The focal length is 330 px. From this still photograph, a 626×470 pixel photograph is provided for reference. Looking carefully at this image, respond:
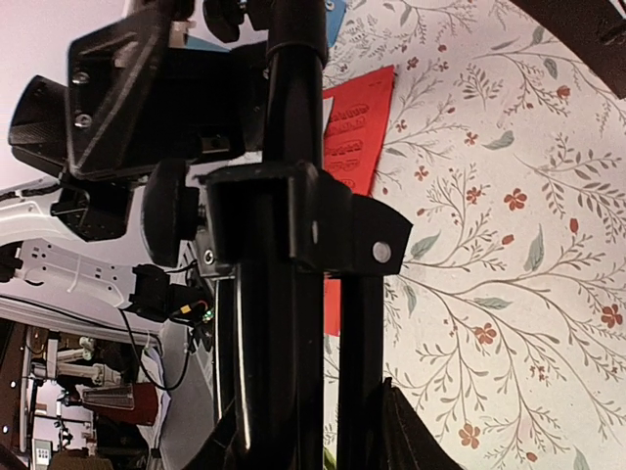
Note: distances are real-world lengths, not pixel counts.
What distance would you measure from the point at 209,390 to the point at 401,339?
1.265 ft

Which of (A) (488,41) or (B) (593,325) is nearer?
(B) (593,325)

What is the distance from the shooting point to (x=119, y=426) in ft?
9.125

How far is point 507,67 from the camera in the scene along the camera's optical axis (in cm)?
22.6

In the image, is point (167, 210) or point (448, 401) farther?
point (448, 401)

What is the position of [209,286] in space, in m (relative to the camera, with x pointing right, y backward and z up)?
(-0.193, -0.593, -0.098)

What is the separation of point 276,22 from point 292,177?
5.3 cm

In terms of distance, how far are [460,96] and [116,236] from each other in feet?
1.092

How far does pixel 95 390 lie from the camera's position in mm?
658

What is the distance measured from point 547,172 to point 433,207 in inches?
3.86

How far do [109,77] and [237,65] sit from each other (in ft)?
0.261

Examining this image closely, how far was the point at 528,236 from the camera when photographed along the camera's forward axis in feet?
0.634

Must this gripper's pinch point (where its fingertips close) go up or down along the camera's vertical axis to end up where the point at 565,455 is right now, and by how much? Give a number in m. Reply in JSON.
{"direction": "down", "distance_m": 0.082}

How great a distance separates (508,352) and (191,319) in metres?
0.509

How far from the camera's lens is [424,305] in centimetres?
24.7

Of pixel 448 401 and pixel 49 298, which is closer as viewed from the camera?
pixel 448 401

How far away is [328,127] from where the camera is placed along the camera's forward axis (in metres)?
0.406

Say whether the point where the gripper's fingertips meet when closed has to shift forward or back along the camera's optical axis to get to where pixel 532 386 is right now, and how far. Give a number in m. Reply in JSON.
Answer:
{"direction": "forward", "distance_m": 0.070}

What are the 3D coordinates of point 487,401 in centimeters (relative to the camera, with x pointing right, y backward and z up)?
(11.7, -18.4, -11.3)

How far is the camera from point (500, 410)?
0.175 metres

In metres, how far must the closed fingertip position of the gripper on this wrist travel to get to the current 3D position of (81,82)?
0.155

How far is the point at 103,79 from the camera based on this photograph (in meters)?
0.112

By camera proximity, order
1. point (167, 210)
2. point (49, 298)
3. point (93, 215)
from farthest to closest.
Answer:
point (49, 298), point (93, 215), point (167, 210)

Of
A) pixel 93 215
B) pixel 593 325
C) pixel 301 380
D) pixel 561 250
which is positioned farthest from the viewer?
pixel 93 215

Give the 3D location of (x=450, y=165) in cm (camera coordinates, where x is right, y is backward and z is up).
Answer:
(11.2, -25.7, 5.6)

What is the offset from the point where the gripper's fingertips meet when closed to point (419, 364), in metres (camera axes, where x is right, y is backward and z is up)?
(0.080, -0.142, -0.049)

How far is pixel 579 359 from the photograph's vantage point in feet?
0.477
